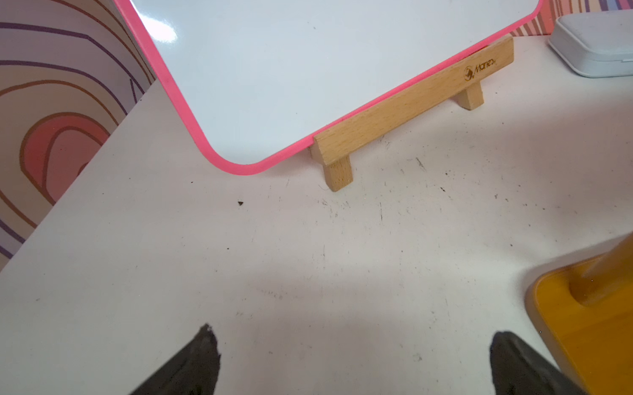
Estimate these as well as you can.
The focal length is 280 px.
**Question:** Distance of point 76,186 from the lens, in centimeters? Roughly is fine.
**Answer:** 28

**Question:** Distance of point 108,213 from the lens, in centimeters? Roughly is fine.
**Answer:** 25

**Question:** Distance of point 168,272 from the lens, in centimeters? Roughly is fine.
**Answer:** 21

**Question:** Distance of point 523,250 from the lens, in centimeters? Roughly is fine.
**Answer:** 17

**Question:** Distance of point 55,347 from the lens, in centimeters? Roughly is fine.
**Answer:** 19

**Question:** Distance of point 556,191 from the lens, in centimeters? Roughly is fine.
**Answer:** 19

